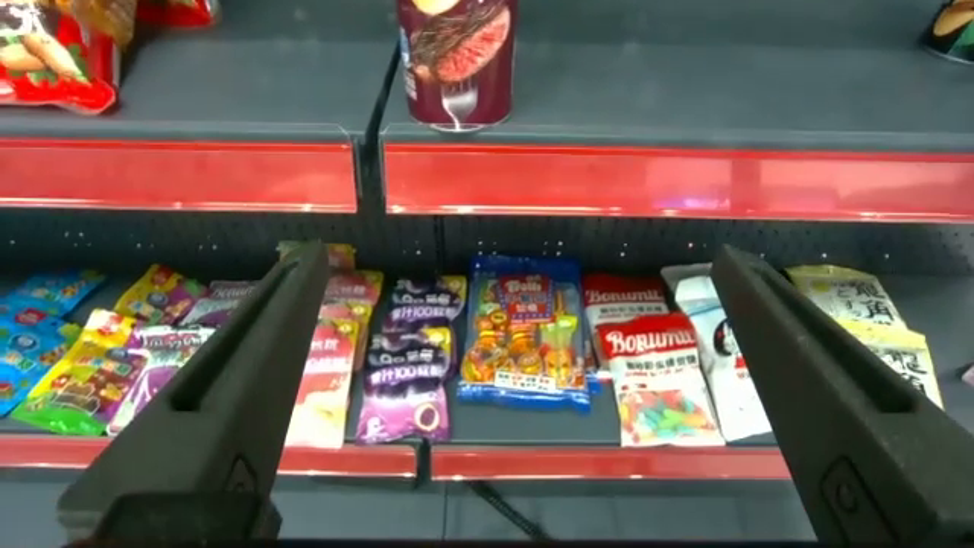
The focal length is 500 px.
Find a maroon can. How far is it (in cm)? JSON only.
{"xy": [454, 31], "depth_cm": 24.5}
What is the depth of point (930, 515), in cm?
6.6
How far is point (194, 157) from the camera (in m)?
0.284
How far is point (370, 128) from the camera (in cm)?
29.4
